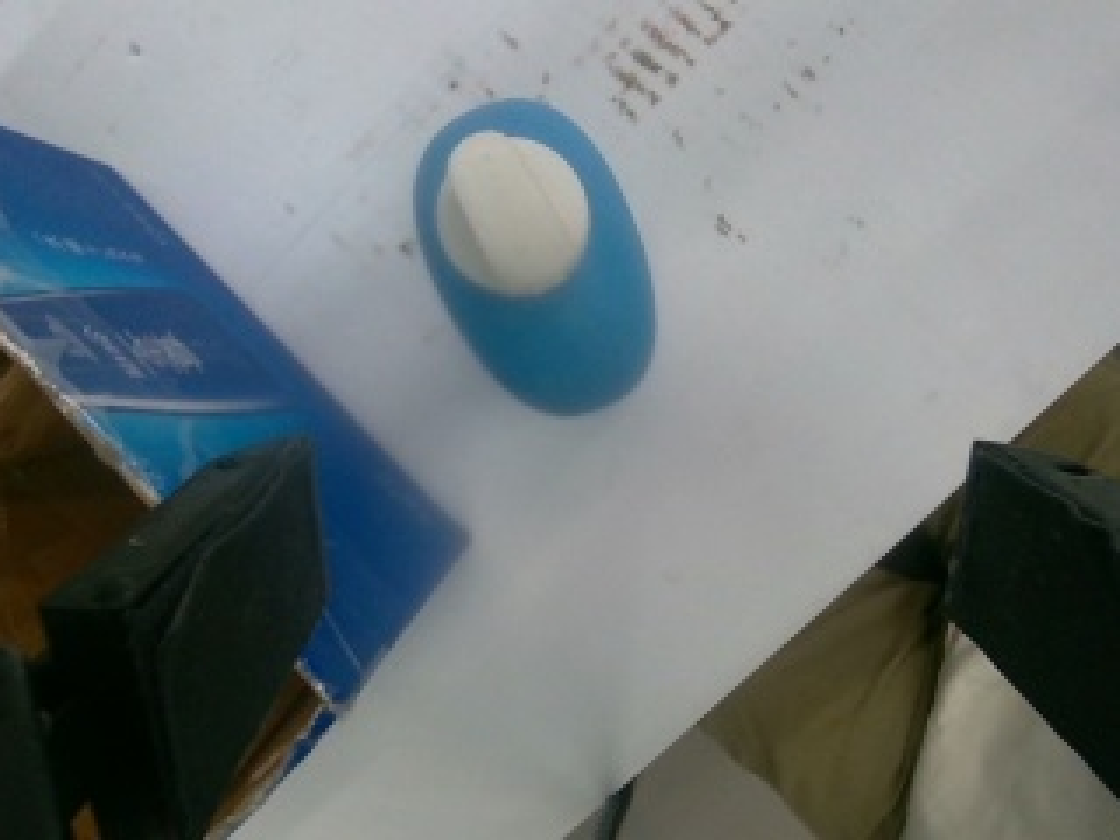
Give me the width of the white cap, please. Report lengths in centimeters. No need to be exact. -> Approx. 3 centimeters
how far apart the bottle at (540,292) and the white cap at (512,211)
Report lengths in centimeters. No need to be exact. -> Approx. 2 centimeters
